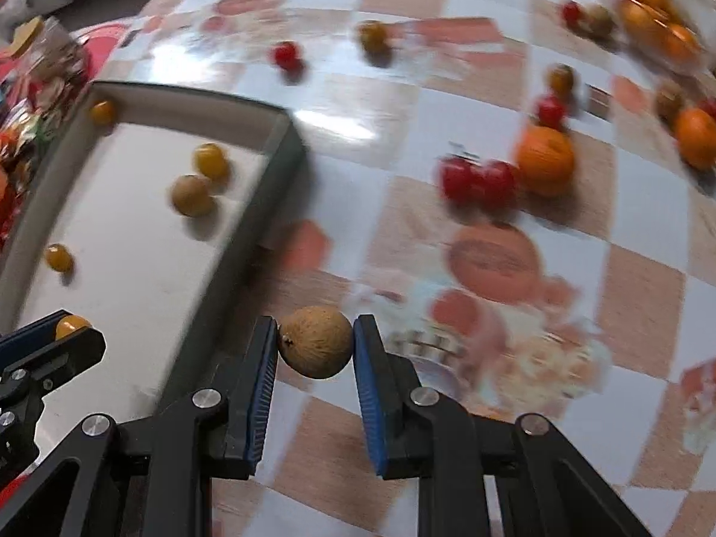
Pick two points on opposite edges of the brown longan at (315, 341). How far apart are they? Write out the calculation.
True span ≈ 2.4 cm
Edges: (315, 305), (315, 379)
Apparent span = 379 − 305 = 74 px
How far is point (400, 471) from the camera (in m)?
0.062
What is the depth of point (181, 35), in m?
0.297
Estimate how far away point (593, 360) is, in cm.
14.4
